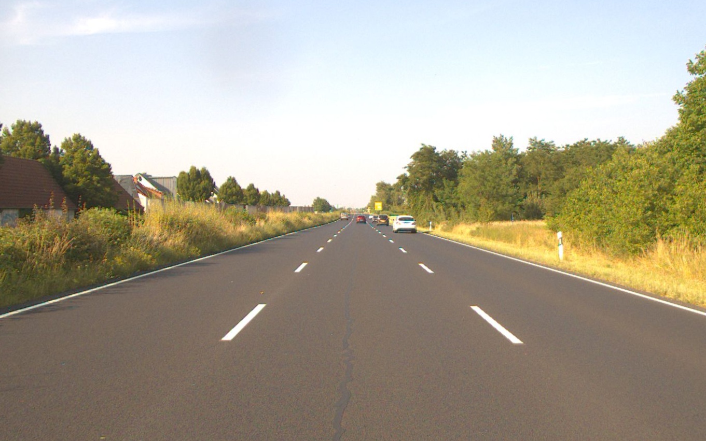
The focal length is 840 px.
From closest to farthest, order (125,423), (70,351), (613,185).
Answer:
(125,423) → (70,351) → (613,185)

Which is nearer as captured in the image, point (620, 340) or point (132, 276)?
point (620, 340)

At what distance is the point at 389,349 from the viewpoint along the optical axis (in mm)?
9594

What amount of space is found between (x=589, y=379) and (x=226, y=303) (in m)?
7.85

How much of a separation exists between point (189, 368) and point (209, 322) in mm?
3601

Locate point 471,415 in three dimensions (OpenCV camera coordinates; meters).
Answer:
(0.92, 1.43, 6.42)

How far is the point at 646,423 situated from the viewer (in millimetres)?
6128

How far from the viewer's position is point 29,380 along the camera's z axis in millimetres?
7800

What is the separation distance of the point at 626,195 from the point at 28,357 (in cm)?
2835

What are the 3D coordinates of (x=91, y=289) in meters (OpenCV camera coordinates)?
(-5.13, 1.29, 16.61)

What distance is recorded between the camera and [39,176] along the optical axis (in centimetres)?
7201

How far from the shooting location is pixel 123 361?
29.0ft

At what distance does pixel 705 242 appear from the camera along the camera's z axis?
27275 mm

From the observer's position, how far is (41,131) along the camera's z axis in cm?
7723

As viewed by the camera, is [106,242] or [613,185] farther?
[613,185]

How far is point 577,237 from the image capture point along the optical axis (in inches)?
1643

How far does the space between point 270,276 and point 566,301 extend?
7751mm

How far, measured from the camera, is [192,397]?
7091mm

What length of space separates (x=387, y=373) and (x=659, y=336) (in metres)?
4.40

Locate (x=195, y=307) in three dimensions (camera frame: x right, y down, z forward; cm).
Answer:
(-255, 134, 1366)

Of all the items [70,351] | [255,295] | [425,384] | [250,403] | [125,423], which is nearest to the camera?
[125,423]

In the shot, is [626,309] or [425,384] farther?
[626,309]

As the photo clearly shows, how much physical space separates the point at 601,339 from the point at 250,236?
34939mm
